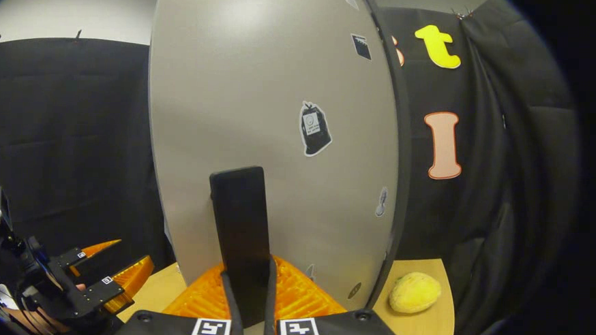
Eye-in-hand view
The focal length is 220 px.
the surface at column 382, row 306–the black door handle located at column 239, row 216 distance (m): 0.671
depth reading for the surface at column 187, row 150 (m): 0.121
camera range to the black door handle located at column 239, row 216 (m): 0.120
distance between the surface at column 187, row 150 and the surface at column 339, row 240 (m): 0.213
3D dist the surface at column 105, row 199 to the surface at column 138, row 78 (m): 0.731
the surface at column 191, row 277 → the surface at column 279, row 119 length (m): 0.155
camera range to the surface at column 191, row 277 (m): 0.125
